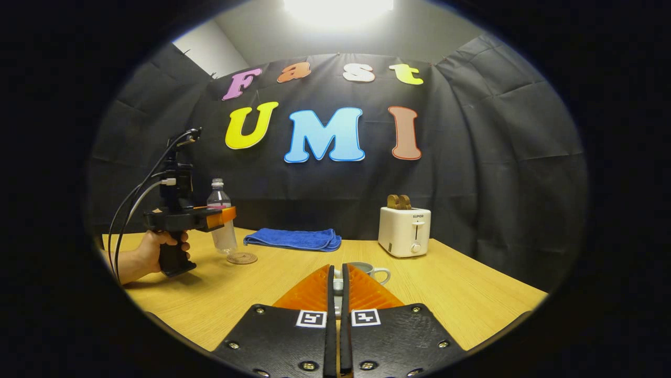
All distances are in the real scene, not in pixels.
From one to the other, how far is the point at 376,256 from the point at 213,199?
486mm

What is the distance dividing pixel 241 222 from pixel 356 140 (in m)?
0.697

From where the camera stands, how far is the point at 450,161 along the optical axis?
618 millimetres

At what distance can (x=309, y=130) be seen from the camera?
697 mm

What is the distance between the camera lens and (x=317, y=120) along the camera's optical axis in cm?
70.2

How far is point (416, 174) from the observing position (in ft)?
2.182

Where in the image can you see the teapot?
[373, 271]

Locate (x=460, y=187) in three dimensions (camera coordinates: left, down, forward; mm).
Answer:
(-545, -32, 578)

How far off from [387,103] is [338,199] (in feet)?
1.961

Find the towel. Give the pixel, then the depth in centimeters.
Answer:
[294,239], 56.8 centimeters

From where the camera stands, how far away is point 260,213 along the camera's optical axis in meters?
0.710

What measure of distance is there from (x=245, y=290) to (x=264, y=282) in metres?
0.051

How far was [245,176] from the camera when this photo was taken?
0.705m

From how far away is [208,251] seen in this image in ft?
1.193

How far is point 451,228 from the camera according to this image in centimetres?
58.8

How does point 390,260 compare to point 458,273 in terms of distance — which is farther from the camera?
point 390,260

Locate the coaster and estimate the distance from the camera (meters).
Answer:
(241,258), 0.364 meters

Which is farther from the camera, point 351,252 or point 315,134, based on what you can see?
point 315,134

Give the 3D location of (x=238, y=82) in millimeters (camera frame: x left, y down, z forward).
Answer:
(698, -909, 772)

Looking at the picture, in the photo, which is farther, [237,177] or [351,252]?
[237,177]
